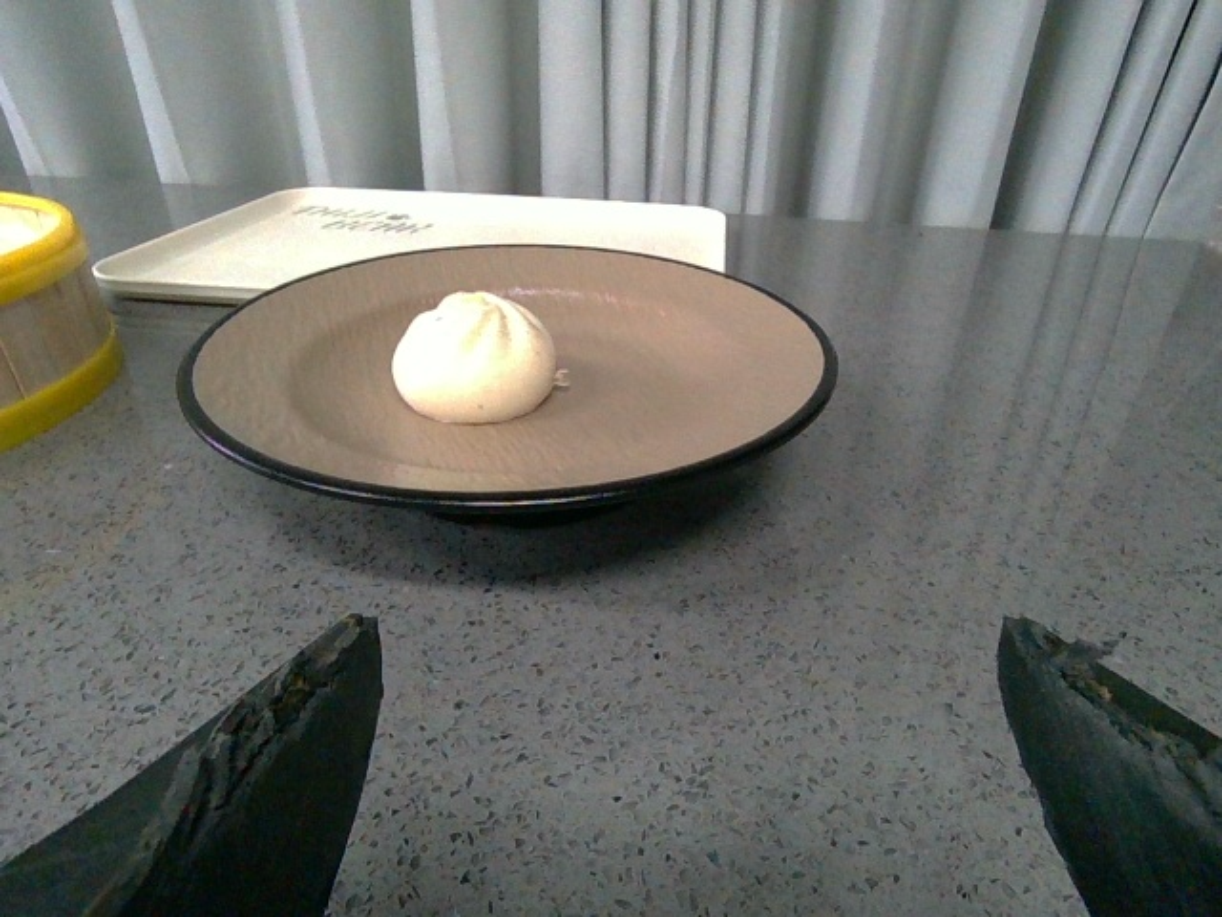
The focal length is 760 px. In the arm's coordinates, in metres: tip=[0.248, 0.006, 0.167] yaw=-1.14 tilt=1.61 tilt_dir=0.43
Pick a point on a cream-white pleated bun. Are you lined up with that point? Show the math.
Cream-white pleated bun: at (472, 362)
Spot straight below the gripper: below the image
Offset right in the image ~ -0.055 m
Offset up in the image ~ 0.160 m
Image right, in the arm's axes = (cos(yaw), sin(yaw)) = (cos(-1.14), sin(-1.14)) = (0.418, -0.909)
Image up, in the arm's axes = (-sin(yaw), cos(yaw)) = (0.909, 0.418)
Move = offset right * image right + offset up * image up = -0.055 * (0.418, -0.909) + 0.160 * (0.909, 0.418) = (0.122, 0.117) m
New position = tip + move = (0.248, 0.006) + (0.122, 0.117) = (0.370, 0.123) m
Distance to move = sqrt(0.122**2 + 0.117**2) = 0.169 m
Lined up (within 0.02 m)? 0.169 >= 0.02, so no
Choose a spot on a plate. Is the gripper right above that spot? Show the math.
Plate: at (697, 371)
Spot straight below the gripper: below the image
Offset right in the image ~ 0.023 m
Offset up in the image ~ 0.202 m
Image right, in the arm's axes = (cos(yaw), sin(yaw)) = (cos(-1.14), sin(-1.14)) = (0.418, -0.909)
Image up, in the arm's axes = (-sin(yaw), cos(yaw)) = (0.909, 0.418)
Move = offset right * image right + offset up * image up = 0.023 * (0.418, -0.909) + 0.202 * (0.909, 0.418) = (0.193, 0.064) m
New position = tip + move = (0.248, 0.006) + (0.193, 0.064) = (0.441, 0.070) m
Distance to move = sqrt(0.193**2 + 0.064**2) = 0.203 m
Lined up (within 0.02 m)? 0.203 >= 0.02, so no
